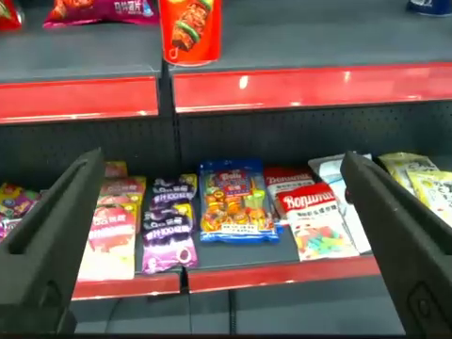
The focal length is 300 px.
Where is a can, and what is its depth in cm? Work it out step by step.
Pixel: (190, 17)
Opposite edges: (161, 32), (220, 32)
Size in the image = 220 - 161 = 59 px
Real size ≈ 6.3 cm
Depth = focal length * real size / size in the image = 300 * 6.3 / 59 = 32.0 cm
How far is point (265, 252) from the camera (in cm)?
61.6
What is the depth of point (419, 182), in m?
0.731
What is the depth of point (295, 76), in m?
0.318
